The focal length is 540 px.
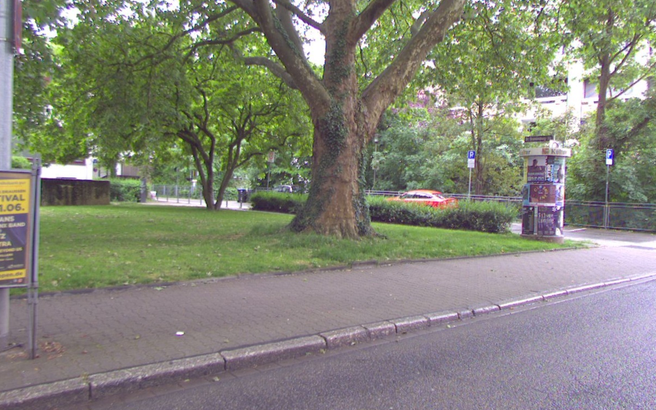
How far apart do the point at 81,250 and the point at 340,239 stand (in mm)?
5092

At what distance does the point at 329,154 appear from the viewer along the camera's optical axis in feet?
40.4

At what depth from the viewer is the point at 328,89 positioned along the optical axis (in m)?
12.0

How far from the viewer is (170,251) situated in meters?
9.70

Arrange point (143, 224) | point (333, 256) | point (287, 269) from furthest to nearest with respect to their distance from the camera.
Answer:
point (143, 224) → point (333, 256) → point (287, 269)

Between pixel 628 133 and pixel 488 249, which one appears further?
pixel 628 133

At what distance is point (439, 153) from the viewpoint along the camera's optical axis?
3889cm

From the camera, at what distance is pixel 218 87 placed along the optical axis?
2664cm

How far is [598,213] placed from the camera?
2580 cm

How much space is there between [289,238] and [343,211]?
4.85ft

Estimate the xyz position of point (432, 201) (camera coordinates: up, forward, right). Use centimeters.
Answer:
(16, 2838, 544)

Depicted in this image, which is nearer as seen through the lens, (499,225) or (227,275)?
(227,275)

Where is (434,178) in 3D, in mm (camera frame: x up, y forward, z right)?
(1513, 32031, 6283)

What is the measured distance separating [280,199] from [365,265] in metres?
19.1

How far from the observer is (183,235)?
12.6m

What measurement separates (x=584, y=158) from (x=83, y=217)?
68.3ft

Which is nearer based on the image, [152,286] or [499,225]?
[152,286]

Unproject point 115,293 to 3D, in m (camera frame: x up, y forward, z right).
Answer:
(-1.08, 6.87, -2.70)

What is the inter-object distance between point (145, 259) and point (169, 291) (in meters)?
1.88

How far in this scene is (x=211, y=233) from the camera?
12912mm

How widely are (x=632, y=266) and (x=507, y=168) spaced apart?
22913 mm

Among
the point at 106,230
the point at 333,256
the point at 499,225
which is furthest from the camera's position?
the point at 499,225

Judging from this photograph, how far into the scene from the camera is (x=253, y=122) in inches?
1191
